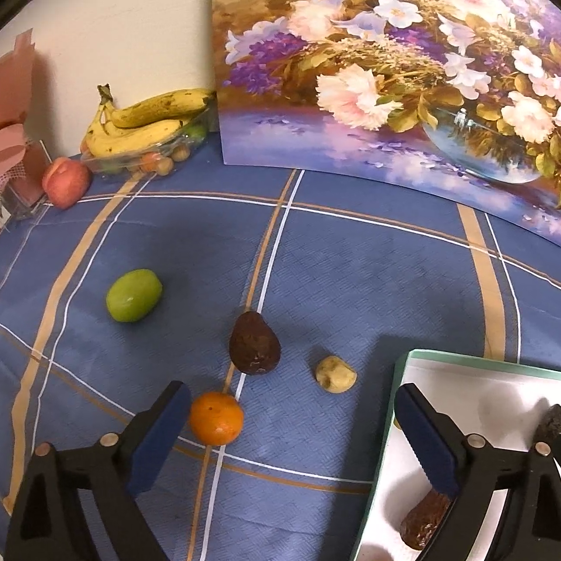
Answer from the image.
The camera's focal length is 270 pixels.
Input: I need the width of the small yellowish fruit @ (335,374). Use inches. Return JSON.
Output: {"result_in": 1.1}
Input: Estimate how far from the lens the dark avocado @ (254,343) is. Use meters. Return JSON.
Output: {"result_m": 0.169}
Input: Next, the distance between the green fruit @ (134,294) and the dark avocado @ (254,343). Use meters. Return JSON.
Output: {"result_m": 0.106}
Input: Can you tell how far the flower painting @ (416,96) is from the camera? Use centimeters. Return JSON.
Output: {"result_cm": 18.3}
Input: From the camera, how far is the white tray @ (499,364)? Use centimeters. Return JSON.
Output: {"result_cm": 15.3}
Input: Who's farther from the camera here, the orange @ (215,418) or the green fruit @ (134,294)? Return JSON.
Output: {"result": "green fruit"}
